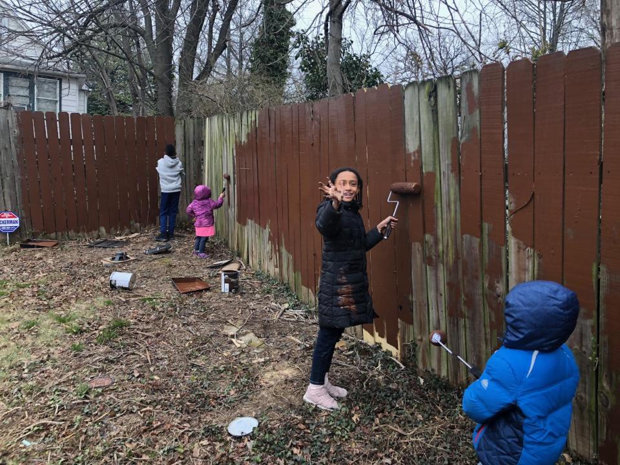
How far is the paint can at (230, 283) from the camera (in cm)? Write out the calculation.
Edges: (230, 270), (230, 293)
Physical size ~ 28.0 cm
Apparent size = 293 - 270 = 23 px
Focal length ~ 460 px
Distance = focal length * physical size / apparent size = 460 * 28.0 / 23 = 560.0 cm
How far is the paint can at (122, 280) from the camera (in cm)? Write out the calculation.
Edges: (109, 280), (135, 280)
Physical size ~ 31.3 cm
Apparent size = 135 - 109 = 26 px
Distance = focal length * physical size / apparent size = 460 * 31.3 / 26 = 553.8 cm
